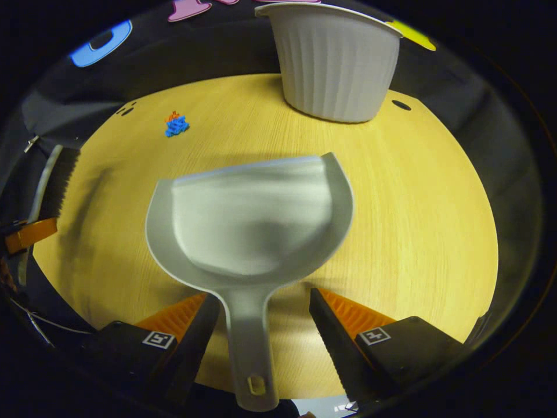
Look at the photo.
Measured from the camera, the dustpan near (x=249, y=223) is 18 cm away.
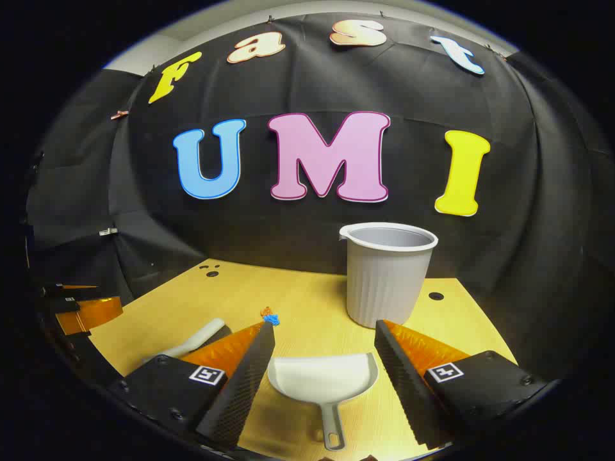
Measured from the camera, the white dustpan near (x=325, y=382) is 27 cm away.
